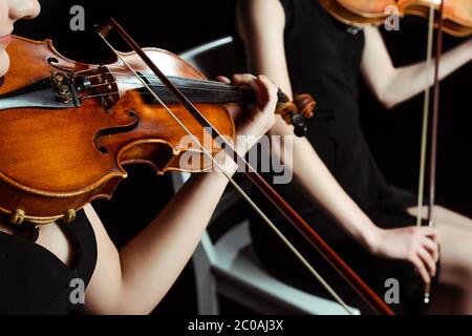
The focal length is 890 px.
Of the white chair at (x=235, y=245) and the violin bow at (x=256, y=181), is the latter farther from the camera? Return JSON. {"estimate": false}
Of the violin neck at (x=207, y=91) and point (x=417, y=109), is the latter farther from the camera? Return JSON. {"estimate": true}
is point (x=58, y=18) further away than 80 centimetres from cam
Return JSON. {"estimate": true}
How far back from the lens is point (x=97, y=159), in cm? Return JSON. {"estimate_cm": 130.8}
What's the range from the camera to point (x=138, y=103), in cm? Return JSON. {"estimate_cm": 140.6}
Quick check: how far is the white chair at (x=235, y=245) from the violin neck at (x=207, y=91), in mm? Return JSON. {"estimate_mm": 495}
